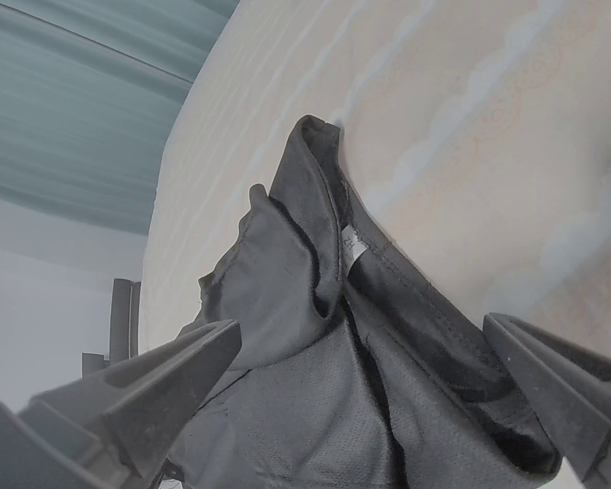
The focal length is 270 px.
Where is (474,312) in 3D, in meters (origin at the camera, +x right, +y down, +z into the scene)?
(0.063, 0.028, 0.090)

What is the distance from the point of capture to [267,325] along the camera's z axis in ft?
0.607

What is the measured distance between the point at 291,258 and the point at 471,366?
11.6 cm

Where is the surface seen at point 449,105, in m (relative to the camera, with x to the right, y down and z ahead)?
(0.067, -0.064, 0.103)

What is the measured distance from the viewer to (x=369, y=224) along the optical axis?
0.443ft

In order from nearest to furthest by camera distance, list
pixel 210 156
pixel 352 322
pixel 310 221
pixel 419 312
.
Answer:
pixel 419 312 < pixel 352 322 < pixel 310 221 < pixel 210 156

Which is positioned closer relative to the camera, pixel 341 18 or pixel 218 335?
pixel 218 335

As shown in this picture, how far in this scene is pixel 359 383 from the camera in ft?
0.387

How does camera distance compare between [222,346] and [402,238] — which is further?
[402,238]

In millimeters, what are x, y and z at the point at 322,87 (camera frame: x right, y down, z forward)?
(10, -125, 191)

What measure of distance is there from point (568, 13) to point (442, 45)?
0.222 ft

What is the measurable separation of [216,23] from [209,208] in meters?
1.316

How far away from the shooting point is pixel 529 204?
74mm

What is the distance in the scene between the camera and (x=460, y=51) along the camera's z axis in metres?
0.096

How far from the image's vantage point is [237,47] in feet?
1.675

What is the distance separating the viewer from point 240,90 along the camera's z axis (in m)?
0.377

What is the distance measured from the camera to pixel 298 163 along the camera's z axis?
164 millimetres

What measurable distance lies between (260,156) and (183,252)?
0.288m

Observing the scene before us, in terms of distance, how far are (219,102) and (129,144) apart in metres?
1.545

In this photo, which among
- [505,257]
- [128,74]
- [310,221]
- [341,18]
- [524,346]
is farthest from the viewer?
[128,74]

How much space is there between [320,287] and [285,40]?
31.0 centimetres

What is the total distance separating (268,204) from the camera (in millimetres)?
198

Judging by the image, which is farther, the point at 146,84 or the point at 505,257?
the point at 146,84
